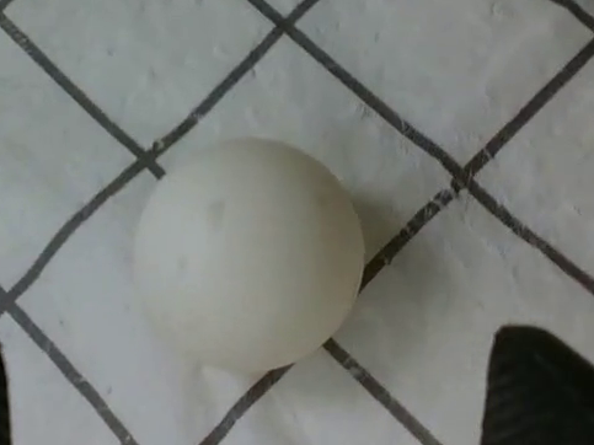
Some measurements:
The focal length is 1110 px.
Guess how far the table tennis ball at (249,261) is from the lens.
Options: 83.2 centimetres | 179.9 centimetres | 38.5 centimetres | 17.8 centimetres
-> 17.8 centimetres
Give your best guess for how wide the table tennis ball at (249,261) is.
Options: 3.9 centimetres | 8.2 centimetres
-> 3.9 centimetres
